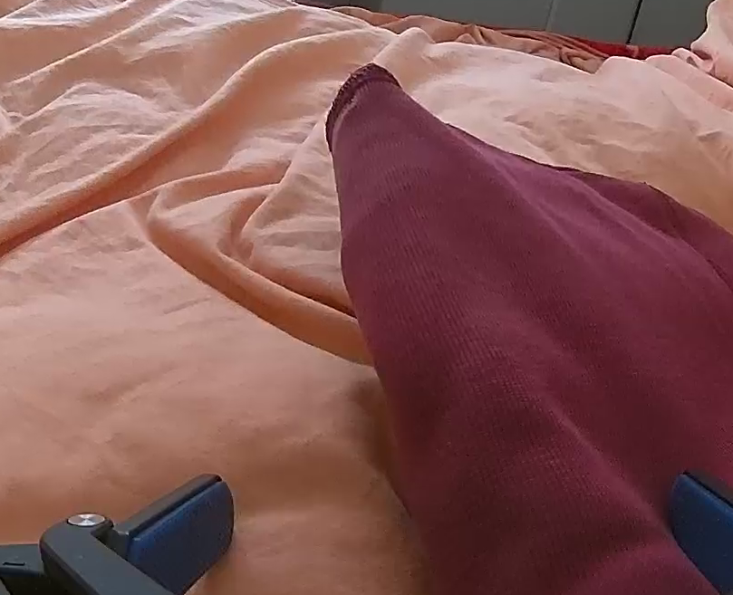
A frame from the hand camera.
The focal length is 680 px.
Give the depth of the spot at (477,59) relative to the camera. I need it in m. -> about 0.61 meters
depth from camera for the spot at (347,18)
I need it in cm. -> about 66 centimeters
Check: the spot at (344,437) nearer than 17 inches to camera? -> yes
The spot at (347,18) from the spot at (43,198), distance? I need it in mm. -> about 442 millimeters
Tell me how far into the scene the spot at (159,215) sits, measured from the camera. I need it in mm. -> about 311 millimeters
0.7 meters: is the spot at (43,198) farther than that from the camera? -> no
